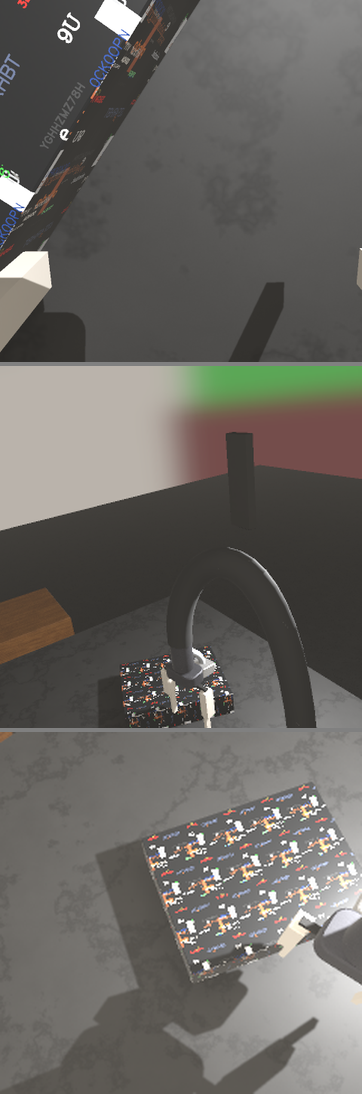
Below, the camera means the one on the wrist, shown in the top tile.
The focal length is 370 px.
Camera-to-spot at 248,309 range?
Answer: Along the camera's viewing axis, the spot at 248,309 is 17.2 centimetres out.
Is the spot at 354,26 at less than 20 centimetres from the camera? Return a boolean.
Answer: True
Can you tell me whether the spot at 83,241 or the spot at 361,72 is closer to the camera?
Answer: In the depth comparison of the spot at 83,241 and the spot at 361,72, the closer one is the spot at 361,72.
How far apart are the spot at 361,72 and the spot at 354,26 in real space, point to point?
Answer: The distance of the spot at 361,72 from the spot at 354,26 is about 1.8 centimetres.
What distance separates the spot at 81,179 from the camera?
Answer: The spot at 81,179 lies at roughly 15.5 centimetres from the camera.
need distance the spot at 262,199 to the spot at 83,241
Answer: From the spot at 262,199 to the spot at 83,241 it is 8.4 centimetres.
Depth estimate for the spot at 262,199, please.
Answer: From where the picture was taken, the spot at 262,199 is about 16.2 centimetres away.
